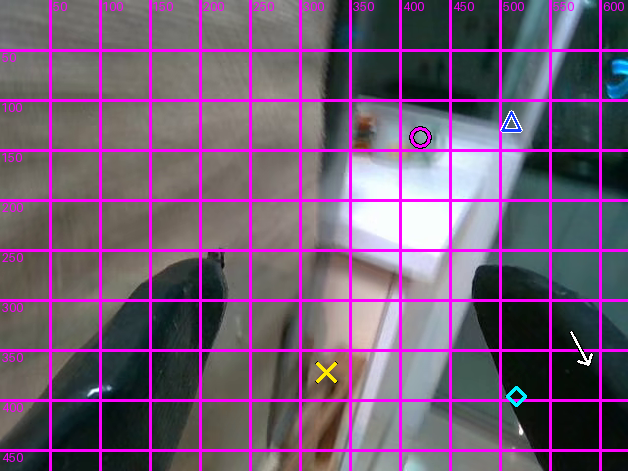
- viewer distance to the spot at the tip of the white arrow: 62mm
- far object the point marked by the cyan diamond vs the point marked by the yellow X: The point marked by the yellow X
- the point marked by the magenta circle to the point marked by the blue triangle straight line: 269mm
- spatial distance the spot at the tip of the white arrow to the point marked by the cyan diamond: 23mm
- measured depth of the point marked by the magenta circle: 771mm
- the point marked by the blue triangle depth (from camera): 883mm
